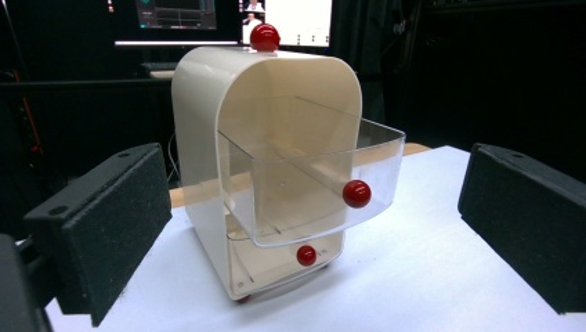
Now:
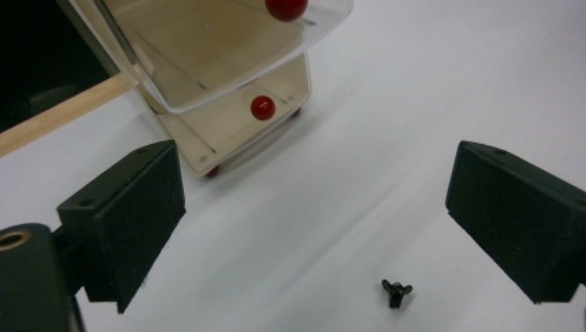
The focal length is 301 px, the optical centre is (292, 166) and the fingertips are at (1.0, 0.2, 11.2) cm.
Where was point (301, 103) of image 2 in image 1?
[333, 258]
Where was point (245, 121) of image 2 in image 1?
[283, 260]
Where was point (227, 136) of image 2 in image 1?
[266, 269]
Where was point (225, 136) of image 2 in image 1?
[265, 269]
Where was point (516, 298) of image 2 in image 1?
out of view
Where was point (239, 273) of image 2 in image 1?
out of view
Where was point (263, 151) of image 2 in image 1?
[291, 292]
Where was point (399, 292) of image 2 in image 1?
out of view
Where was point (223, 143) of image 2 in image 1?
[260, 274]
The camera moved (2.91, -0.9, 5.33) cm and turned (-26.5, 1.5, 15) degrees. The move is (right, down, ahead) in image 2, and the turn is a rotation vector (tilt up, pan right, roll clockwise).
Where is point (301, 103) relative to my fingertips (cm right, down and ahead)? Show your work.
Same point in image 1: (333, 258)
Lens distortion: small
Corrected for the turn = (333, 258) rotated by (26.5, -1.5, -15) degrees = (328, 105)
Disparity in x = 328 − 301 = 27 px
Pixels from centre = 328 − 292 = 36 px
Depth = (focal length × move right − pixels from centre × move ahead) / disparity = (301 × 2.91 − 36 × 5.33) / 27 = (875.91 − 191.88) / 27 = 684.03 / 27 = 25.3 cm
Right of the camera = (x − centre x) × depth / focal length = (301 − 292) × 25.3 / 301 = 0.8 cm
Down from the camera = (y − centre y) × depth / focal length = (103 − 166) × 25.3 / 301 = -5.3 cm
Offset = (right, down, depth) − fingertips = (0.8, -5.3, 25.3) − (1.0, 0.2, 11.2) = (-0.2, -5.5, 14.1) cm
Is that point where the fingertips would close? no
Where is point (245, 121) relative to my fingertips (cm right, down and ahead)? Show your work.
Same point in image 1: (283, 260)
Lens distortion: small
Corrected for the turn = (283, 260) rotated by (26.5, -1.5, -15) degrees = (281, 119)
Disparity in x = 281 − 245 = 36 px
Pixels from centre = 281 − 292 = -11 px
Depth = (focal length × move right − pixels from centre × move ahead) / disparity = (301 × 2.91 − (-11) × 5.33) / 36 = (875.91 − (-58.63)) / 36 = 934.54 / 36 = 26.0 cm
Right of the camera = (x − centre x) × depth / focal length = (245 − 292) × 26.0 / 301 = -4.1 cm
Down from the camera = (y − centre y) × depth / focal length = (121 − 166) × 26.0 / 301 = -3.9 cm
Offset = (right, down, depth) − fingertips = (-4.1, -3.9, 26.0) − (1.0, 0.2, 11.2) = (-5.1, -4.1, 14.8) cm
Is that point where the fingertips would close? no
